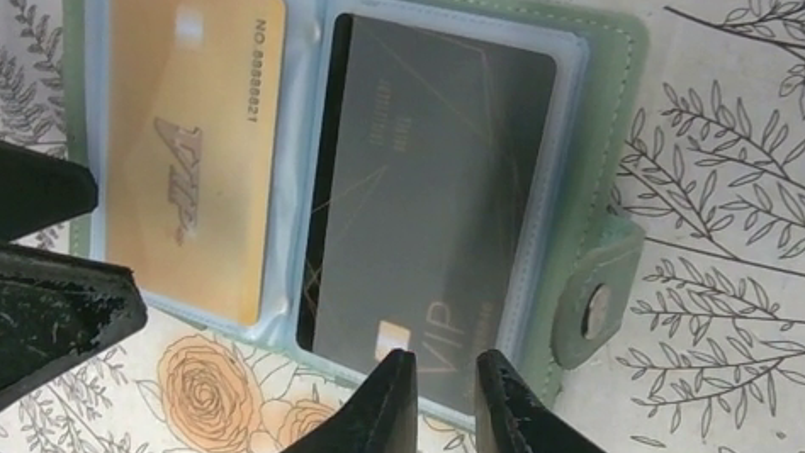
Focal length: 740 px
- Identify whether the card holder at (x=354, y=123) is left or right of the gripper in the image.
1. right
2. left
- 2
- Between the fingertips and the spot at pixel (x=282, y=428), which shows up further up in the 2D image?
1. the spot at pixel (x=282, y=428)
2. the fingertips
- 2
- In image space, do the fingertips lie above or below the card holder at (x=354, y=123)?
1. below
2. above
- 1
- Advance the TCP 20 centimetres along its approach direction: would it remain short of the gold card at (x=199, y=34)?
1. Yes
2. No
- 2
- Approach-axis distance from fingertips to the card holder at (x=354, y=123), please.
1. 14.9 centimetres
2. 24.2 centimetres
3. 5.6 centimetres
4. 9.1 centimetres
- 3
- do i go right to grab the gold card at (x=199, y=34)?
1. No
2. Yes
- 1
